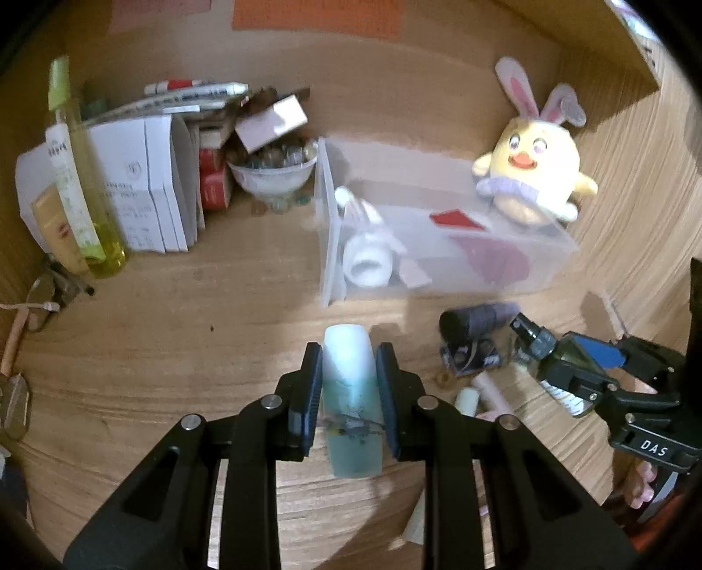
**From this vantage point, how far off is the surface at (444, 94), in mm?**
Roughly 308 mm from the viewpoint.

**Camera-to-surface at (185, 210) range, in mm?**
Somewhere near 204 mm.

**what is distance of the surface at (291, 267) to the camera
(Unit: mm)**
Maybe 231 mm.

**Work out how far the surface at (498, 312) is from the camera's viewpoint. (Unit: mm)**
It's roughly 197 mm from the lens.

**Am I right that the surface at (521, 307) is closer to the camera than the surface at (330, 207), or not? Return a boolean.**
false

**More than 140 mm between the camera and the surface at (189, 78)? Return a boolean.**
true

